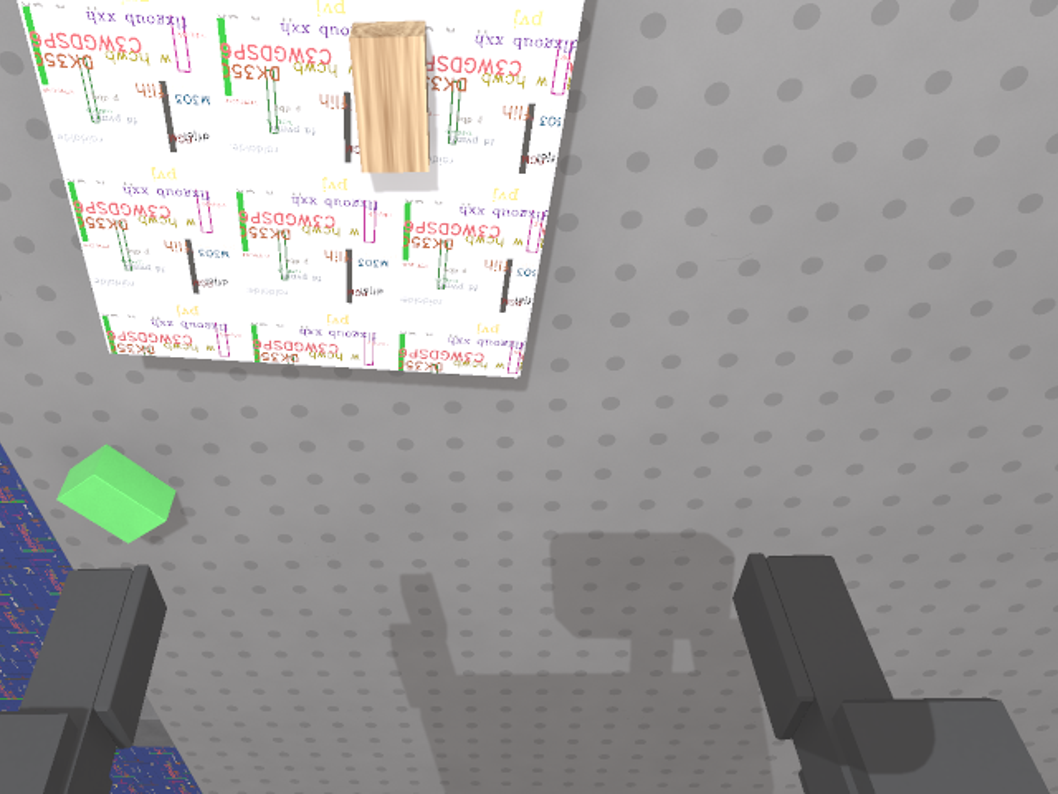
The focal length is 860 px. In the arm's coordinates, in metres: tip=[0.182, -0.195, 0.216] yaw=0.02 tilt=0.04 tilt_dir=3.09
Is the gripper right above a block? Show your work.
Block: pixel (390, 95)
Going straight down, the gripper lands at: (454, 133)
Gap right in the picture ≈ -0.017 m
Gap up in the picture ≈ 0.017 m
Picture right, in the arm's axes = (cos(yaw), sin(yaw)) = (cos(0.02), sin(0.02)) = (1.000, 0.020)
Picture up, in the arm's axes = (-sin(yaw), cos(yaw)) = (-0.020, 1.000)
Move = gap right × picture right + gap up × picture up = -0.017 × (1.000, 0.020) + 0.017 × (-0.020, 1.000) = (-0.017, 0.017) m
Target = tip + move = (0.182, -0.195) + (-0.017, 0.017) = (0.165, -0.178) m
Distance to move = √((-0.017)² + 0.017²) = 0.024 m
Lined up (within 0.02 m)? 0.024 ≥ 0.02, so no
